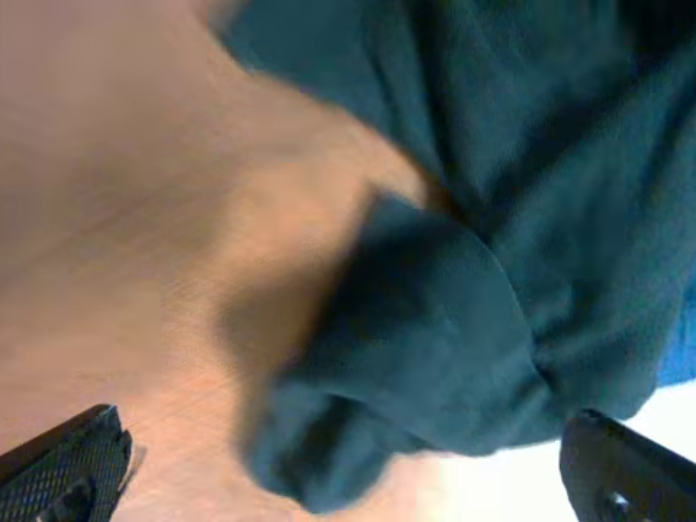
The approach-axis offset between the TCP and the dark fabric at pixel (573, 108) is 14.3cm.
Measured against the claw, the dark fabric at pixel (573, 108) lies right.
In end-effector coordinates, the vertical delta from the gripper's pointing axis to the dark fabric at pixel (573, 108) is 4.6cm up.
